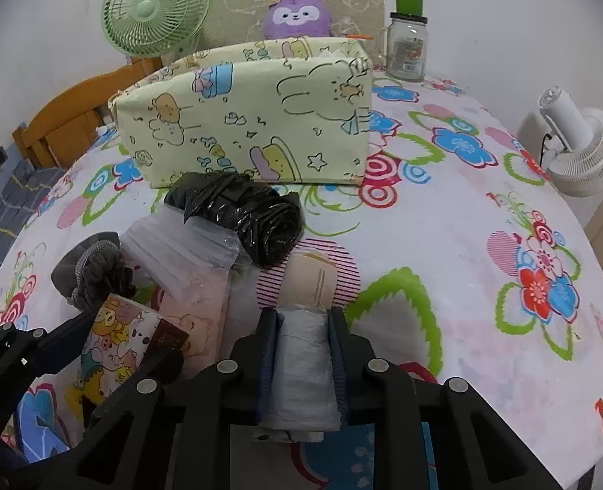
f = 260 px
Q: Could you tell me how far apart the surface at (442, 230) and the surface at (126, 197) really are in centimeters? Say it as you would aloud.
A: Twenty-eight centimetres.
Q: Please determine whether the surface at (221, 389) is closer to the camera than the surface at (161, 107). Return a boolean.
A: True
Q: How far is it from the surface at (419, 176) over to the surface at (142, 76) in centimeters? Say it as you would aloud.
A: Seventy-one centimetres.
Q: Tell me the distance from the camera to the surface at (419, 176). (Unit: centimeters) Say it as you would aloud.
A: Twenty centimetres.
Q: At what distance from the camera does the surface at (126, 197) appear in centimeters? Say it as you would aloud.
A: Twenty-two centimetres.
